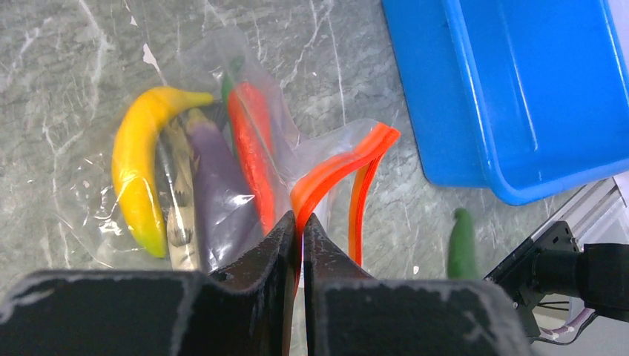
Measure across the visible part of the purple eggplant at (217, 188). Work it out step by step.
Real size: about 5.1 cm
Endpoints: (193, 191), (248, 185)
Apparent size = sqrt((248 - 193)^2 + (191 - 185)^2) = 55 px
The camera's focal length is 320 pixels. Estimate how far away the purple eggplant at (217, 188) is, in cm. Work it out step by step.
Depth = focal length * real size / apparent size = 320 * 5.1 / 55 = 29.7 cm
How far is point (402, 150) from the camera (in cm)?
42.0
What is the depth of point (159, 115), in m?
0.289
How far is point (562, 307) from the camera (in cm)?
49.5
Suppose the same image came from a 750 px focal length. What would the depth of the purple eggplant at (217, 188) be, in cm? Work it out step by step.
Depth = focal length * real size / apparent size = 750 * 5.1 / 55 = 69.5 cm
